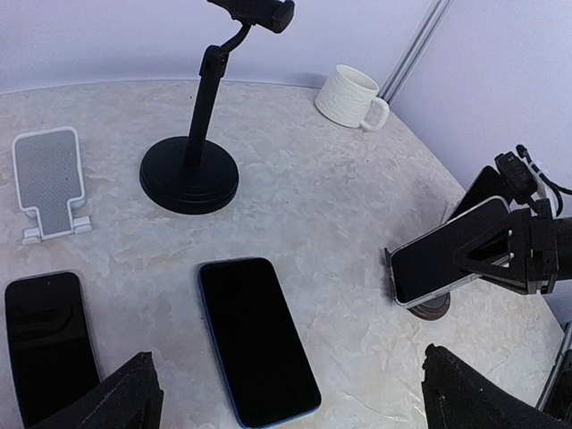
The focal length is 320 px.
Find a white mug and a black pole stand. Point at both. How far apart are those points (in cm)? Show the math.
White mug: pixel (344, 100), depth ≈ 52.0 cm
Black pole stand: pixel (188, 173), depth ≈ 31.9 cm
Difference in the image plane ≈ 25.7 cm
Depth difference = 52.0 - 31.9 = 20.1 cm
Straight-line distance = √(difference in the image plane² + depth difference²) = √(25.7² + 20.1²) = 32.6 cm
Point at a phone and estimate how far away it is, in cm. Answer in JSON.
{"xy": [264, 365], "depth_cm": 23.0}
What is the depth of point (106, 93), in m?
0.389
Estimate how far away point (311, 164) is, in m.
0.440
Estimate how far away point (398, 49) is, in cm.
67.8
